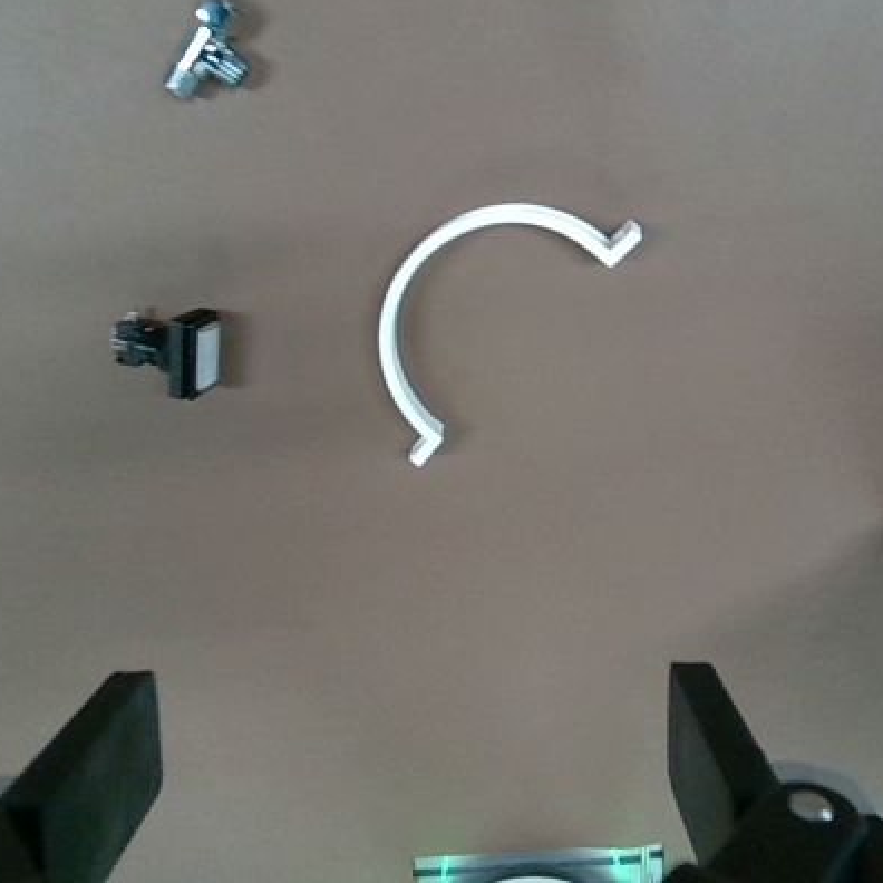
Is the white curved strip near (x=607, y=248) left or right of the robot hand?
right

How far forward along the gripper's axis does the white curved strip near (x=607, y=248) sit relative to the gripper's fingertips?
344 millimeters

